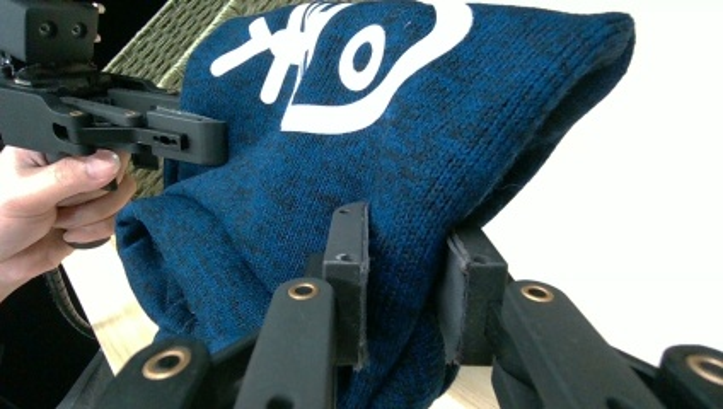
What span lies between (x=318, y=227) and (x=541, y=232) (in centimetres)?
14.7

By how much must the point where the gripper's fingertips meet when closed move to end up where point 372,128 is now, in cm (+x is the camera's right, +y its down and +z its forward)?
(-0.5, -3.0, 0.3)

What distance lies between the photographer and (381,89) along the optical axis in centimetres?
11.7

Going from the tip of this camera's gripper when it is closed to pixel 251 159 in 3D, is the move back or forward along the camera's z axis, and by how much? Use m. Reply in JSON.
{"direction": "forward", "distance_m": 0.063}

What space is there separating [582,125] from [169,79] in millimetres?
338

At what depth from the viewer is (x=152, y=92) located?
0.750ft

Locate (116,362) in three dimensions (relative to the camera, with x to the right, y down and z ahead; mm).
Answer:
(-231, 150, 349)

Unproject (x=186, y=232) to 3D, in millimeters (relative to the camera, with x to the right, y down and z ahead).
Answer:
(-79, 13, 167)

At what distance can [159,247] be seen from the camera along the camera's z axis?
0.172m

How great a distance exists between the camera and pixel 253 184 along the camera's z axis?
0.163 metres

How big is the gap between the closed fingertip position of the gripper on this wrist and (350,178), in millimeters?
21

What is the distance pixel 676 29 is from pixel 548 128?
233 millimetres

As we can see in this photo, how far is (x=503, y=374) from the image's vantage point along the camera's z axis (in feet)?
0.244

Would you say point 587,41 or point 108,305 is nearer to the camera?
point 587,41

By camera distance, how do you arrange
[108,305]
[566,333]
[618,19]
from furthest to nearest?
1. [108,305]
2. [618,19]
3. [566,333]

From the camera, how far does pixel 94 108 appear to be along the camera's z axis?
18.7 centimetres

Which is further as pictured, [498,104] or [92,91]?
[92,91]

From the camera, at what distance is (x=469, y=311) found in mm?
78

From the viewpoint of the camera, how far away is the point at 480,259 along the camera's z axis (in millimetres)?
78

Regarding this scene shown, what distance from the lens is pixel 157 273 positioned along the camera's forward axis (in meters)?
0.185

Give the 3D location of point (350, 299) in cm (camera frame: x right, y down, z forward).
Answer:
(-0.2, 1.9, 7.5)

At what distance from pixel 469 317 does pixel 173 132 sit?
171 millimetres

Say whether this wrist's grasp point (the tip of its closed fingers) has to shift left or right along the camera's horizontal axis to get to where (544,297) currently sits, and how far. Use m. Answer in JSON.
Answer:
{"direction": "right", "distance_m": 0.026}

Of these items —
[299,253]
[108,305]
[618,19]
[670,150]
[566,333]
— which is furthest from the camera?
[108,305]

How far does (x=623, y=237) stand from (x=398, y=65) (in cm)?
15.7

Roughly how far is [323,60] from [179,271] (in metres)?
0.109

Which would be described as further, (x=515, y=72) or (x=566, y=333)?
(x=515, y=72)
